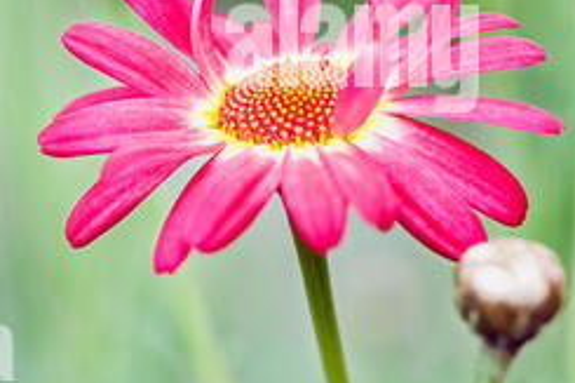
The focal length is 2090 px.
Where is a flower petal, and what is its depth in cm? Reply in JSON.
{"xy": [482, 111], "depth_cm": 19.3}
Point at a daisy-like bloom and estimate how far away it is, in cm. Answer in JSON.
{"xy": [294, 111], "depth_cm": 20.5}
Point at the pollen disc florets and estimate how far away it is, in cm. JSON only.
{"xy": [282, 102], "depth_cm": 20.8}
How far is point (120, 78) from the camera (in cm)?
20.1
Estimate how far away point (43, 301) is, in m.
0.326
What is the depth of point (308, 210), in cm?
18.2
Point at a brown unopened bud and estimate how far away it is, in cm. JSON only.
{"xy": [510, 290], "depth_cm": 18.6}
